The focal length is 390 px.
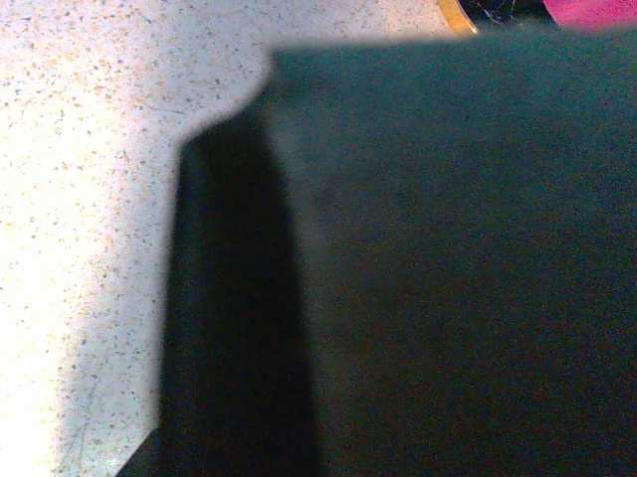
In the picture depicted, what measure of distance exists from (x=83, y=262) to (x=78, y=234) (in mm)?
21

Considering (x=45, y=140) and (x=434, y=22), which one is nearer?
(x=45, y=140)

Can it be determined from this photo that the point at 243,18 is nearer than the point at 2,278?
No

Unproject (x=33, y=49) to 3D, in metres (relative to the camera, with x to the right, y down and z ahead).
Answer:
(-0.192, -0.127, 0.258)

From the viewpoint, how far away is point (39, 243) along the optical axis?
0.870 ft

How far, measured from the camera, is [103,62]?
271 millimetres

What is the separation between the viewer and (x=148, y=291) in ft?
0.95

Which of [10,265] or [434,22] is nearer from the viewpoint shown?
[10,265]

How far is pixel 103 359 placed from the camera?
0.923ft

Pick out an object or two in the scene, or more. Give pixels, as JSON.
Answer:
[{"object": "dark box panel", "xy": [447, 248]}]

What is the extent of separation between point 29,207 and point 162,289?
105 mm

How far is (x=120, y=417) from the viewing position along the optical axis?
0.29 meters

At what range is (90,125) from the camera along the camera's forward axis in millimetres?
271

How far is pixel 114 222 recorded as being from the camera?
0.28m

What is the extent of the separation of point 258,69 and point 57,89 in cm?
14.2

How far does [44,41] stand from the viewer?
259 mm

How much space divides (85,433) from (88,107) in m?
0.24

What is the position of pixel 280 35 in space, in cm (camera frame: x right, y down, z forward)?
(-3.1, -16.3, 30.8)
